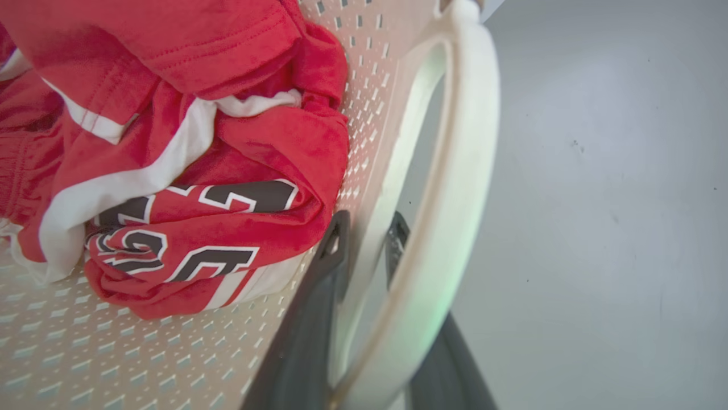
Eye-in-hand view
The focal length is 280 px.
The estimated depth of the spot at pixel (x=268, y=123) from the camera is 16.4 centimetres.
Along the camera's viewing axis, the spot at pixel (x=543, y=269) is 31.8 centimetres out.
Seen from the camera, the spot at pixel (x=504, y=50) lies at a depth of 34.2 centimetres.
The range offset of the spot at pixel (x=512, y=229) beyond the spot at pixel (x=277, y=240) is 14.7 centimetres.
